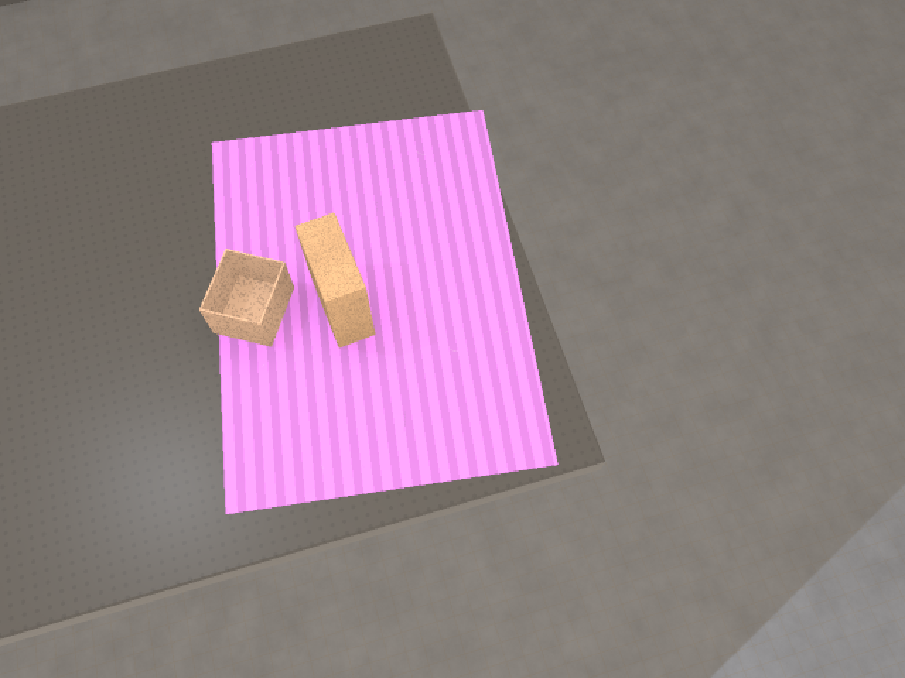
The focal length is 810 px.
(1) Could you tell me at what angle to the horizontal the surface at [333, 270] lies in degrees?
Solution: 0 degrees
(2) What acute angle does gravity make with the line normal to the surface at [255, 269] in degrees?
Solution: 90 degrees
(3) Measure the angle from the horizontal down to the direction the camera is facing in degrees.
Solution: 66 degrees
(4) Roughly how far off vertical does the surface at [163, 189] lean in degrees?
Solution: 90 degrees
